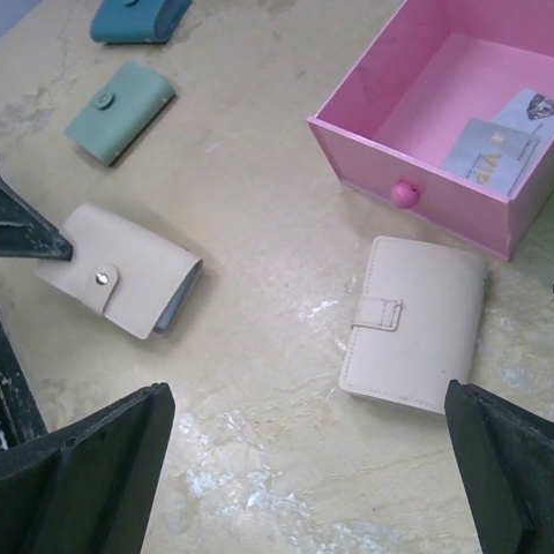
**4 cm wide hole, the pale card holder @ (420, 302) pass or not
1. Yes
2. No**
2. No

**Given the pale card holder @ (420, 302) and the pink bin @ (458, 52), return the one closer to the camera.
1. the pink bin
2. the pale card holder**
2. the pale card holder

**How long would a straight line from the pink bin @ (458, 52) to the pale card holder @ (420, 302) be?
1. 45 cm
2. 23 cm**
2. 23 cm

